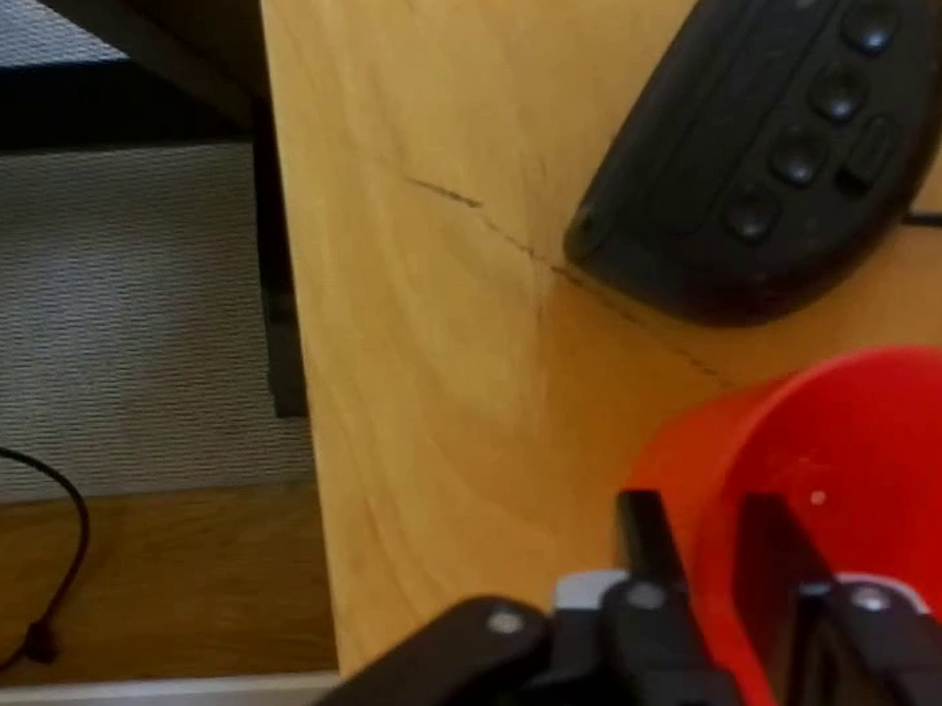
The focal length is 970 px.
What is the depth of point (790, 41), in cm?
20.9
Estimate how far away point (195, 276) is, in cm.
111.3
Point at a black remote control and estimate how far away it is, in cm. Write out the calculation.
Position in the image: (757, 180)
Opposite edges: (656, 69), (909, 204)
Size in pixels = √((909 - 656)² + (204 - 69)²) = 287 px
True size ≈ 6.4 cm
Distance from the camera = focal length × true size / size in pixels = 970 × 6.4 / 287 = 21.6 cm
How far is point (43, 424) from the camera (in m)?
1.158
